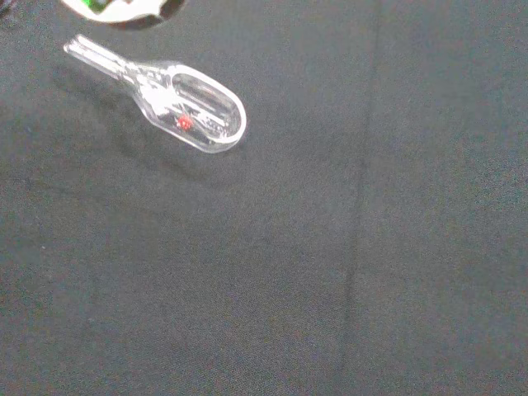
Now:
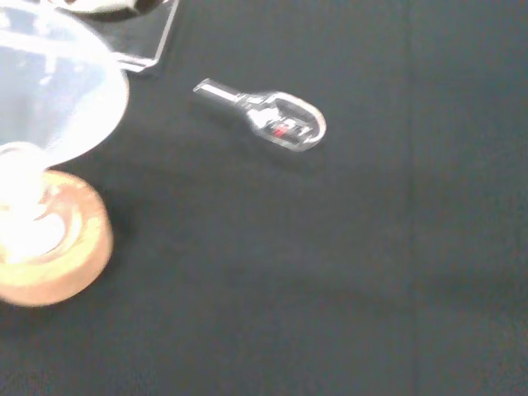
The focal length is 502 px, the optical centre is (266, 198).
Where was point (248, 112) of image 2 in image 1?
[139, 89]
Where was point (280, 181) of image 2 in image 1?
[173, 194]
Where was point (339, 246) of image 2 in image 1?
[245, 298]
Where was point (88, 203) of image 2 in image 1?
out of view
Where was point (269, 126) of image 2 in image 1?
[169, 114]
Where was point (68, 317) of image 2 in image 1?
out of view
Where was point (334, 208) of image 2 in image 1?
[246, 240]
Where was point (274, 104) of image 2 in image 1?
[175, 81]
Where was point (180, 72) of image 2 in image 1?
[50, 20]
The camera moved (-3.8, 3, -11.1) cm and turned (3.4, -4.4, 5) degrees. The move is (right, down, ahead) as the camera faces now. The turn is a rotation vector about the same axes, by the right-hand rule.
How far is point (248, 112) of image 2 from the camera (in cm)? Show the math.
Same point in image 1: (139, 89)
Lens distortion: small
Without the rotation = (139, 89) rotated by (-3.4, 4.4, -5) degrees = (173, 131)
Parallax in x = 173 - 248 = -75 px
Pixels from centre = 173 - 266 = -93 px
Depth = (focal length · move right - pixels from centre · move ahead) / parallax = (502 · (-3.8) - (-93) · (-11.1)) / (-75) = (-1907.6 - 1032.3) / (-75) = -2939.9 / (-75) = 39.2 cm
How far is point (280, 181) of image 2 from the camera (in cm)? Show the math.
Same point in image 1: (173, 194)
Lens distortion: small
Without the rotation = (173, 194) rotated by (-3.4, 4.4, -5) degrees = (214, 230)
Parallax in x = 214 - 280 = -66 px
Pixels from centre = 214 - 266 = -52 px
Depth = (focal length · move right - pixels from centre · move ahead) / parallax = (502 · (-3.8) - (-52) · (-11.1)) / (-66) = (-1907.6 - 577.2) / (-66) = -2484.8 / (-66) = 37.6 cm
